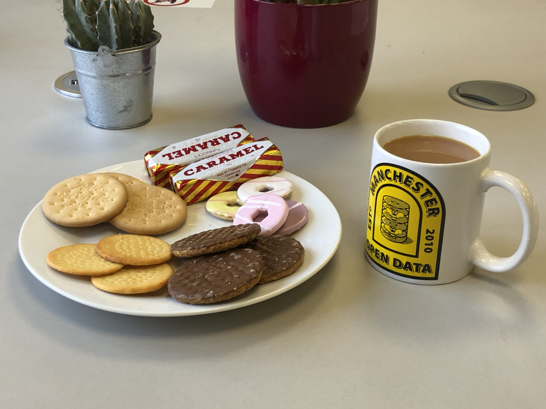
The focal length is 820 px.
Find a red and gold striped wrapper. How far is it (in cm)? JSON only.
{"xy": [222, 172], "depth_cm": 67.2}
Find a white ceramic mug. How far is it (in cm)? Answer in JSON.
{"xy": [438, 209], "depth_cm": 53.9}
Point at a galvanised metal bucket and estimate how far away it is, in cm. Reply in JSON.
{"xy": [117, 84], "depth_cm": 78.9}
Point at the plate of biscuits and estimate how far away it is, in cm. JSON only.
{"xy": [176, 243], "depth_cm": 57.7}
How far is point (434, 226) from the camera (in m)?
0.544
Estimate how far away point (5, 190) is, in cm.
70.0
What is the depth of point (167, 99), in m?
0.902
